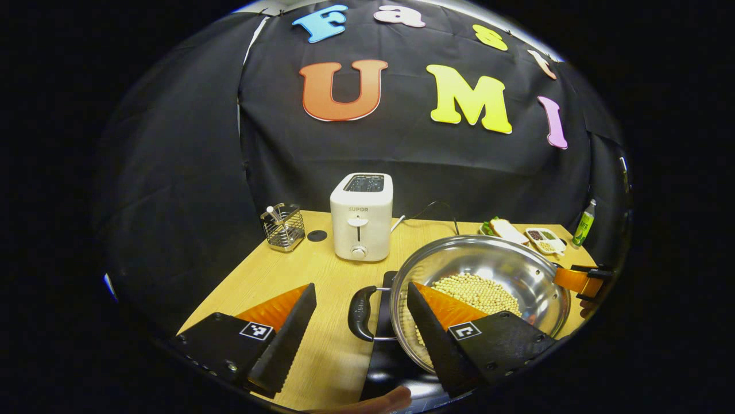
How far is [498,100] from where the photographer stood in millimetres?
432

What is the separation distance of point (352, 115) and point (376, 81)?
0.172m

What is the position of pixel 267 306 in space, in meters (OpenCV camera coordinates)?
(-0.065, 0.073, 0.093)

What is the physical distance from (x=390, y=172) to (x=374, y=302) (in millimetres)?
452

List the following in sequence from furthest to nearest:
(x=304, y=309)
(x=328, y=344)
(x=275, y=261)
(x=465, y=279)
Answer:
(x=275, y=261) > (x=465, y=279) > (x=328, y=344) > (x=304, y=309)

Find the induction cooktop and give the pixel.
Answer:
(384, 357)

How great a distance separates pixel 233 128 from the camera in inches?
18.23

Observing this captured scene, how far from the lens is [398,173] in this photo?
1.923 feet

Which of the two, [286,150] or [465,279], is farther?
[286,150]

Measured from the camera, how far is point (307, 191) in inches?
25.16

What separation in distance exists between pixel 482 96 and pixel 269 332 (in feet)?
2.678

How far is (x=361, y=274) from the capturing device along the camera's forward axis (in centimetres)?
34.3

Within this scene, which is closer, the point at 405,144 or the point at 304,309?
the point at 304,309

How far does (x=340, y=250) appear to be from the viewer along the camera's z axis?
0.370m

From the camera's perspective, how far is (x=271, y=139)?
545 mm

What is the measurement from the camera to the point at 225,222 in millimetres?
506

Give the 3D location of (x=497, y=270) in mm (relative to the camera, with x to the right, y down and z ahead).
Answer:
(222, 116, 234)

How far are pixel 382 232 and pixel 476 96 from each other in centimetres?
64.1
